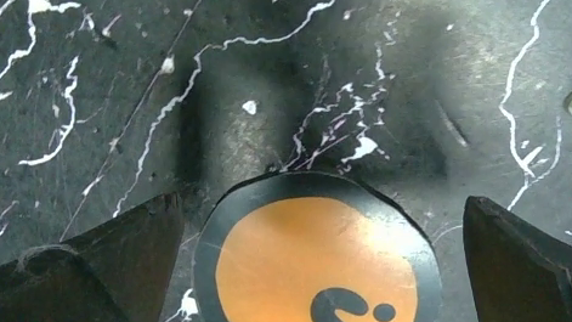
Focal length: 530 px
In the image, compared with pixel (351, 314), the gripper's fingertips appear higher.
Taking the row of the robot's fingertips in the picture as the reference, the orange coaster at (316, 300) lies below it.
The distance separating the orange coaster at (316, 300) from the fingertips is 0.048 meters.
